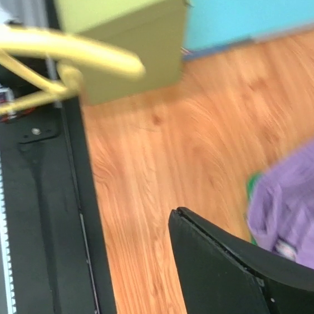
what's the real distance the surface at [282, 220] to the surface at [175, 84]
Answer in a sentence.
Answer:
distance from the surface at [282, 220] to the surface at [175, 84] is roughly 10.5 inches
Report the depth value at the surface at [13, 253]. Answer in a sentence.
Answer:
The estimated depth of the surface at [13, 253] from the camera is 20.2 inches.
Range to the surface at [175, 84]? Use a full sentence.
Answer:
The distance between the camera and the surface at [175, 84] comes out to 24.1 inches.
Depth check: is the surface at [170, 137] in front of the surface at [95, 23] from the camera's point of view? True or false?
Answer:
false
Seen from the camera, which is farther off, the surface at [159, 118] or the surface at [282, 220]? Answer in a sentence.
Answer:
Of the surface at [159, 118] and the surface at [282, 220], the one with the larger depth is the surface at [159, 118].
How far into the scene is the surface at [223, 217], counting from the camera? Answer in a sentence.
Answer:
The surface at [223, 217] appears at a camera distance of 21.4 inches.
